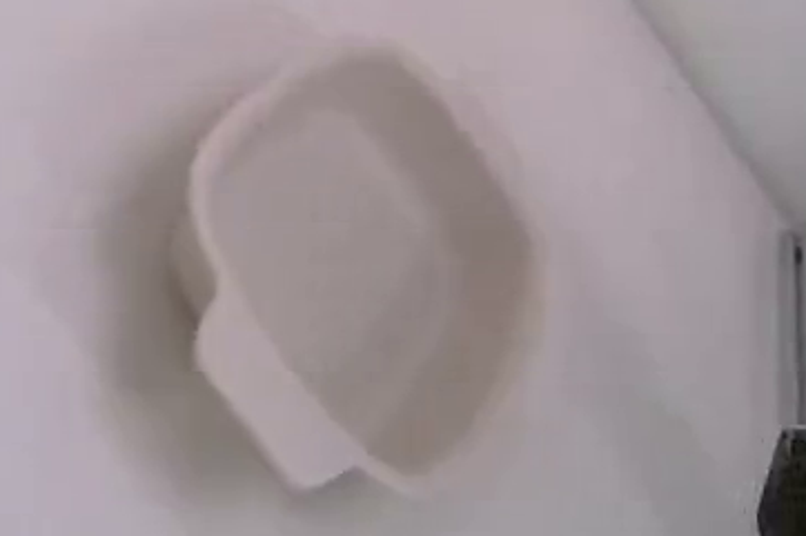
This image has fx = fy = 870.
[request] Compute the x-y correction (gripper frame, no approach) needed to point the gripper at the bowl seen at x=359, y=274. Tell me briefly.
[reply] It's 0.009 metres right and 0.127 metres down.
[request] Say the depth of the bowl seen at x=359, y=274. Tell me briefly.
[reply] Its depth is about 0.361 metres.
